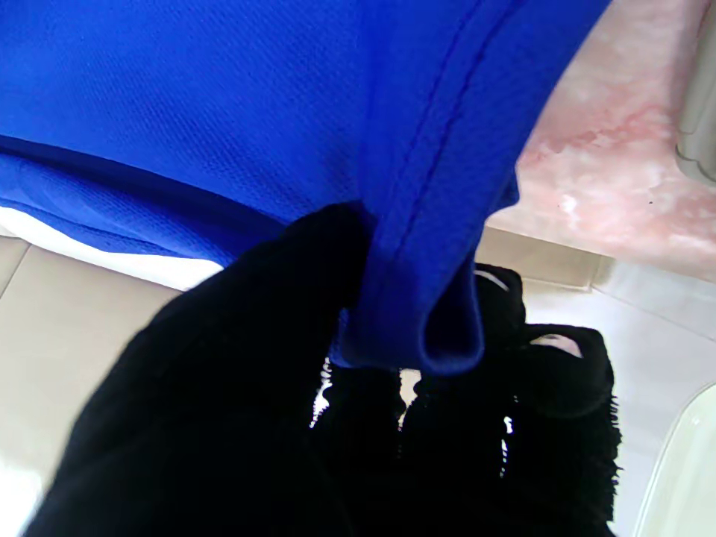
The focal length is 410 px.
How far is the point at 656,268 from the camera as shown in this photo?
29.4 centimetres

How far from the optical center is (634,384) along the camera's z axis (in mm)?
289

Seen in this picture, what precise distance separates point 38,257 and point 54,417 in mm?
200

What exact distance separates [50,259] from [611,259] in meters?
0.553

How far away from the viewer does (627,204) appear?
0.816ft

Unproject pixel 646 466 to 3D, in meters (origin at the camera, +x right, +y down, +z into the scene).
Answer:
(0.179, 0.124, 0.265)

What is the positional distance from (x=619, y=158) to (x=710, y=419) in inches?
6.77

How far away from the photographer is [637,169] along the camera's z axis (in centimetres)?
22.0

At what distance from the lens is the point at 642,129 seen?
19.7 centimetres

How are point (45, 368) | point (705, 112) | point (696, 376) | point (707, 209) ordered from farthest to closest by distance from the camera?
point (45, 368) → point (696, 376) → point (707, 209) → point (705, 112)

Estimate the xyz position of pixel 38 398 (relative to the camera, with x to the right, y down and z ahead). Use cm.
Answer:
(-30.5, 12.4, 35.9)

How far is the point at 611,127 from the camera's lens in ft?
0.666

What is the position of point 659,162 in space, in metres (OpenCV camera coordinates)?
(0.146, -0.052, 0.210)

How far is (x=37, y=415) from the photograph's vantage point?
0.351m

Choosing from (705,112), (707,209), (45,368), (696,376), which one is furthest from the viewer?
(45,368)

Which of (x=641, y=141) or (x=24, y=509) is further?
(x=24, y=509)

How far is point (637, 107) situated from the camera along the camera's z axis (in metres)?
0.188

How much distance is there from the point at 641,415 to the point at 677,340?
60mm

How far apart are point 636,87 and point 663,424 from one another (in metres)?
0.213

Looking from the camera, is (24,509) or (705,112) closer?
(705,112)

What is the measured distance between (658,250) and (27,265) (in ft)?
1.960

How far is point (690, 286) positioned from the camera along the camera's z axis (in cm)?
29.3

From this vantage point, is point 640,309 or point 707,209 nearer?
point 707,209
